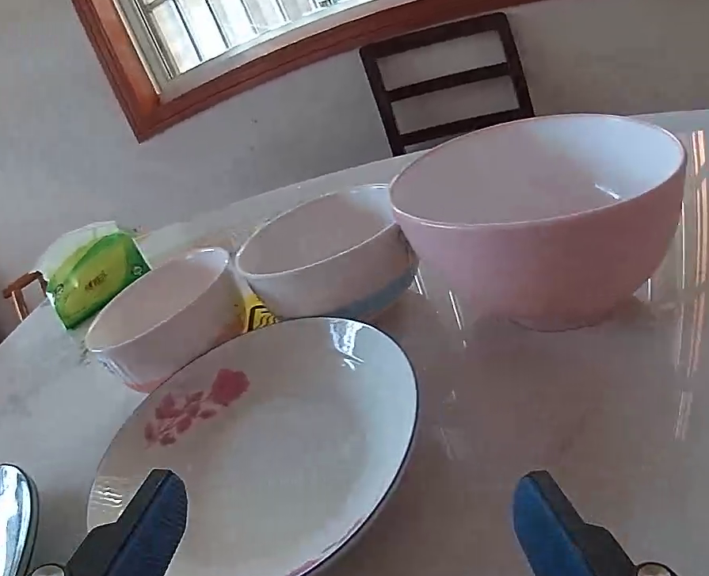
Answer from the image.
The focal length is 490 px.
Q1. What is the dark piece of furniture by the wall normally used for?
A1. sitting on

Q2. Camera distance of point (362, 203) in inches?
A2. 13.0

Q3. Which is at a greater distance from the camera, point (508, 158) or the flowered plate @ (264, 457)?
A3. point (508, 158)

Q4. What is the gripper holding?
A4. nothing

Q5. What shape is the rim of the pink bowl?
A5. round

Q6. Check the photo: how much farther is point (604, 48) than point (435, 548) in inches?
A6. 28.7

